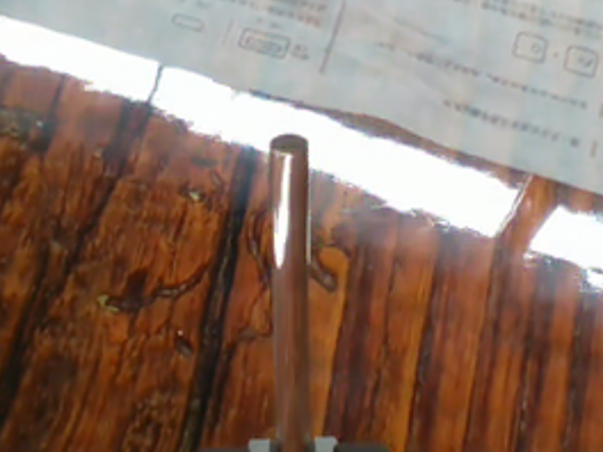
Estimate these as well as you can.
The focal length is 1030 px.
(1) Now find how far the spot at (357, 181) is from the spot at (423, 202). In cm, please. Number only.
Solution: 3.2
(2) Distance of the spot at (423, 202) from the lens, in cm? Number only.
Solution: 47.4
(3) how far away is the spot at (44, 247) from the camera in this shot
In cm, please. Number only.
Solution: 45.6
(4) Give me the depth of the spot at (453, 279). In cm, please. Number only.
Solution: 46.1
